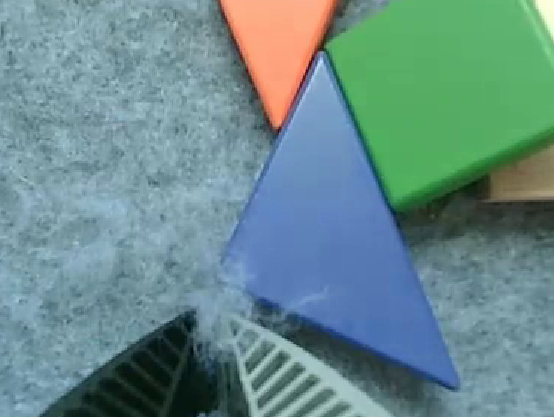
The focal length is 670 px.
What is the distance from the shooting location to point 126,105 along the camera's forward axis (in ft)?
0.444

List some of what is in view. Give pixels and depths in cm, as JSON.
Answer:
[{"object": "blue triangle", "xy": [336, 254], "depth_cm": 12.0}]

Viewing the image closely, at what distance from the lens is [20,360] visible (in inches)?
5.19

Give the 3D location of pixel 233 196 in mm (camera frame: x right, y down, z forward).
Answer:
(-9, -2, 133)

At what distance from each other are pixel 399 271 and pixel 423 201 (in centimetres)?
1.3

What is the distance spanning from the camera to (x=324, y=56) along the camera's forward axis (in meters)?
0.127

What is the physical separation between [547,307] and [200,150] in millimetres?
73

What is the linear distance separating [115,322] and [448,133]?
72 mm

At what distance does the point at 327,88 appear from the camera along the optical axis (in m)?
0.125

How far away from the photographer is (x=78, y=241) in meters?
0.133

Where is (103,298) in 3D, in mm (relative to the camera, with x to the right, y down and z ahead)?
(-34, 18, 132)

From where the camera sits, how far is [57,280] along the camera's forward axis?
0.133 m

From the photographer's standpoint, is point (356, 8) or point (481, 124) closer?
point (481, 124)

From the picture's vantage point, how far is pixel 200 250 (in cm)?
13.2

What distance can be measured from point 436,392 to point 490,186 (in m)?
0.040

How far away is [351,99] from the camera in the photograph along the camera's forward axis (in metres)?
0.125

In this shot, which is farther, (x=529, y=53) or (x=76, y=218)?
(x=76, y=218)
